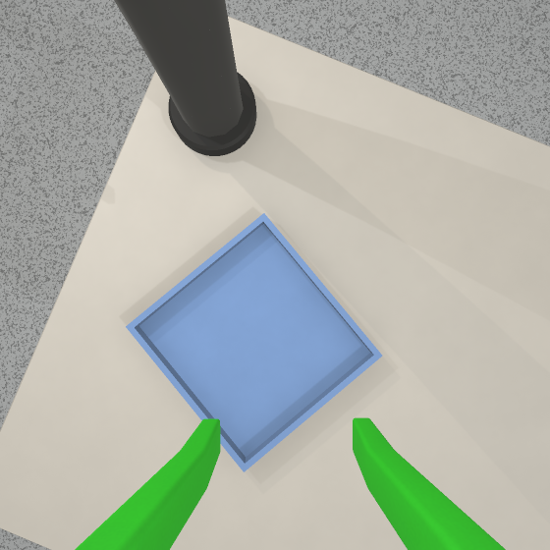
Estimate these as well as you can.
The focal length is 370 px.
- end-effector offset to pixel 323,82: Right by 4.2 cm, up by 26.6 cm, forward by 26.2 cm.
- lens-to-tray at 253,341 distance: 38.7 cm.
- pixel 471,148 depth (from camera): 39.7 cm.
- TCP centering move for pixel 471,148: Right by 20.0 cm, up by 19.4 cm.
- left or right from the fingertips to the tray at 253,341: Left.
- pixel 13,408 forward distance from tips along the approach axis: 24.1 cm.
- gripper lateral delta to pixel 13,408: Left by 28.3 cm.
